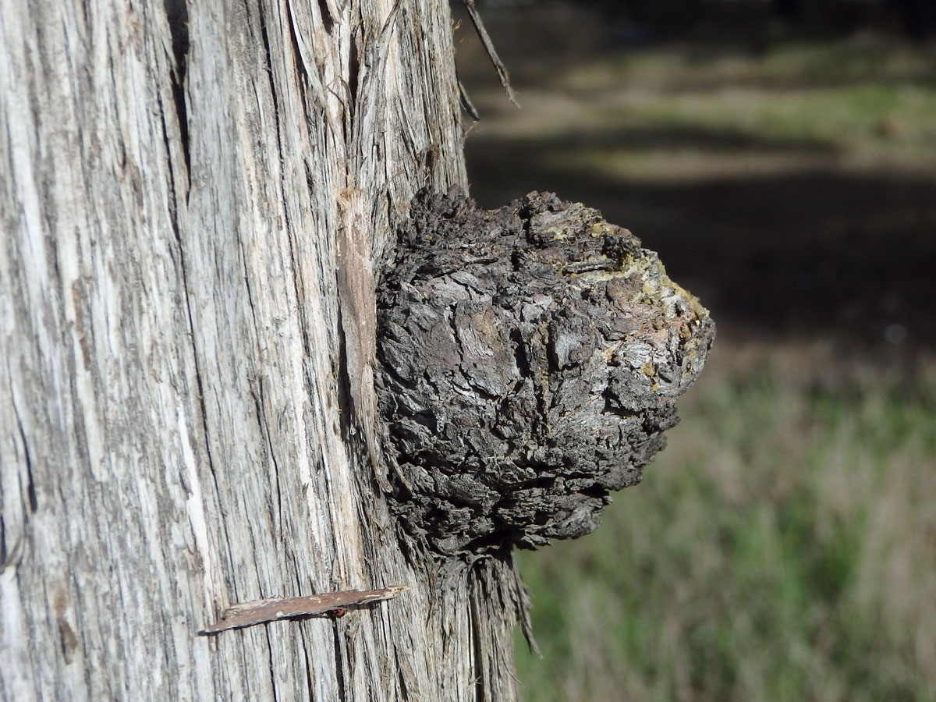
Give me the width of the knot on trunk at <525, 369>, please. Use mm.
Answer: approximately 102 millimeters
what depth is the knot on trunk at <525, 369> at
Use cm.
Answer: approximately 37.4 centimeters
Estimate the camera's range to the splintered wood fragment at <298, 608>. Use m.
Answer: approximately 0.363 meters
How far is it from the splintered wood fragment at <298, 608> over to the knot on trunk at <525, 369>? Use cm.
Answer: approximately 8.9 centimeters
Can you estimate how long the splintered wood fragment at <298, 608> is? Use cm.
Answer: approximately 5.7 centimeters
